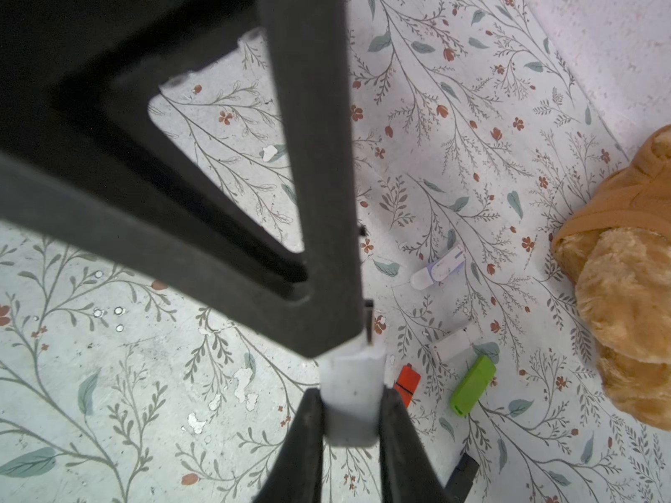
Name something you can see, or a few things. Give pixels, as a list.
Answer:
- cover [350,379]

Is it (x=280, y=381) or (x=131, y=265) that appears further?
(x=280, y=381)

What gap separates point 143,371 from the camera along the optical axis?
215 millimetres

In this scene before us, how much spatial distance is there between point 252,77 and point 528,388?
39.8 centimetres

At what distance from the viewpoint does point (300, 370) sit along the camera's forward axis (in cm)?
23.7

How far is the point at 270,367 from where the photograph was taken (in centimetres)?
23.3

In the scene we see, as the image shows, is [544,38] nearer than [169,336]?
No

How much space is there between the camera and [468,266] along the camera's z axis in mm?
288

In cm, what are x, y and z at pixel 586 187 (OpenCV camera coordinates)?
(32.6, -7.8, 34.5)

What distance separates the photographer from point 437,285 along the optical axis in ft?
0.908

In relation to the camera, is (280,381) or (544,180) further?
(544,180)

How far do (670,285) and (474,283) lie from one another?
138 mm

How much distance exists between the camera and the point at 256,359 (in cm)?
23.2

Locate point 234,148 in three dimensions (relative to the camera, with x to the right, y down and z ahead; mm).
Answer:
(-89, -85, 254)

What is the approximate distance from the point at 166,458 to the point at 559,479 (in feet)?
1.178

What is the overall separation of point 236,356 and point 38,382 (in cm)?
12.4

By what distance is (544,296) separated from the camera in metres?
0.303

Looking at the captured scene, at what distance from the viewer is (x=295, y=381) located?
235 mm
